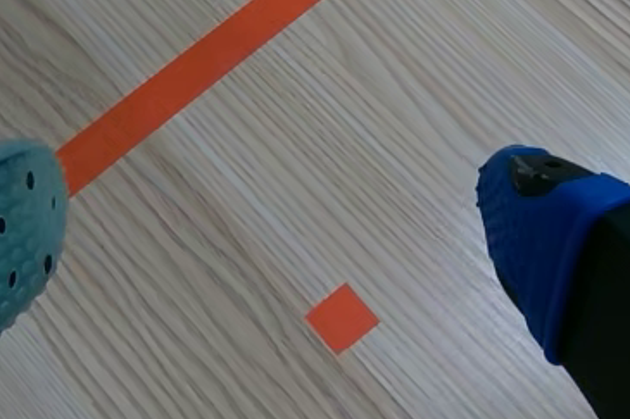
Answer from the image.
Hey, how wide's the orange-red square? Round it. 2 centimetres.
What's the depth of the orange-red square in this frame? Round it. 25 centimetres.
